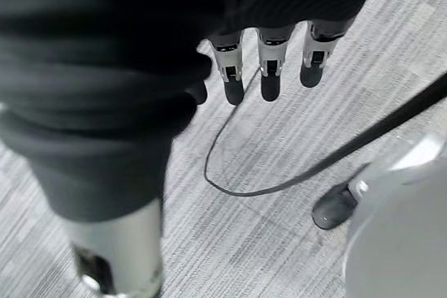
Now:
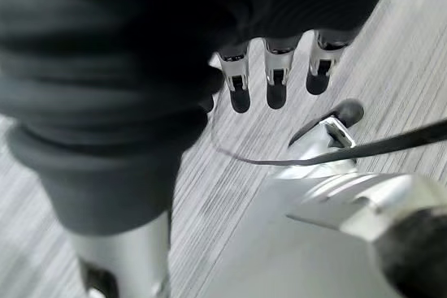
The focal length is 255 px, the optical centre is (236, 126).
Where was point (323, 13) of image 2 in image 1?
on the gripper
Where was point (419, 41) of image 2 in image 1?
out of view
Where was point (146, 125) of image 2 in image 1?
on the gripper
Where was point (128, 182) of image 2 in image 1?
on the gripper
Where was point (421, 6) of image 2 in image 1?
out of view
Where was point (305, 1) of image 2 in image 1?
on the gripper
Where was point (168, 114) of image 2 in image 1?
on the gripper
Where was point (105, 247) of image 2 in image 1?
on the gripper
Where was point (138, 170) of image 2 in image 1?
on the gripper
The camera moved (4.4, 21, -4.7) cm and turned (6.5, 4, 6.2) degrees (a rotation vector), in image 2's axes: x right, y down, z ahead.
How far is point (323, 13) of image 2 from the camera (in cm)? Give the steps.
Same point in image 1: it moves with the camera, so can't triangulate
Depth: about 9.2 cm
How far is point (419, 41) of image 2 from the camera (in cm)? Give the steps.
Same point in image 1: out of view, so can't triangulate
Depth: about 64.0 cm
